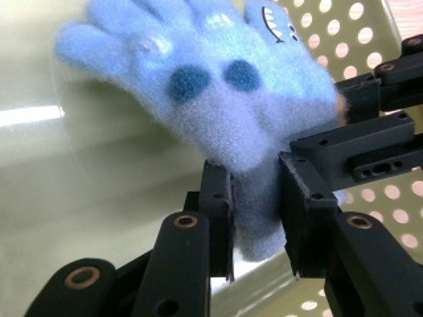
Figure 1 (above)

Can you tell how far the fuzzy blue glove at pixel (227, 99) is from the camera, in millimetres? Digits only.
83
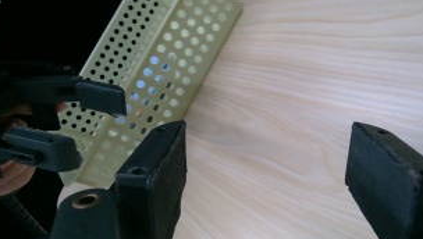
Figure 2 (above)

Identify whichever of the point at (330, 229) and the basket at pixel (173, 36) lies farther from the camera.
basket at pixel (173, 36)
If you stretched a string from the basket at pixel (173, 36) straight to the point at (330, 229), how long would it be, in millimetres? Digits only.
253
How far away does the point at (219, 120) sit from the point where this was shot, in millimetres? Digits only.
327
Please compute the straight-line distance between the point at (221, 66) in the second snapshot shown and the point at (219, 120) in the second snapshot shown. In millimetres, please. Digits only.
77
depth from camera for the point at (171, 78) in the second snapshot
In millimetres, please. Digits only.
355
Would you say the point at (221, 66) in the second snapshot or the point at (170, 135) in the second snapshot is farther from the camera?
point at (221, 66) in the second snapshot
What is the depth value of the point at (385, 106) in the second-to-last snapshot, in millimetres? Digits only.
120
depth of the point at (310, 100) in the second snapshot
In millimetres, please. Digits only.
247
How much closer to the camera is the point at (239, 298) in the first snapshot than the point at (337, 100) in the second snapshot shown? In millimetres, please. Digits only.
63
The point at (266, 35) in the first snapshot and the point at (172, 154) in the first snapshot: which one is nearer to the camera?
point at (266, 35) in the first snapshot
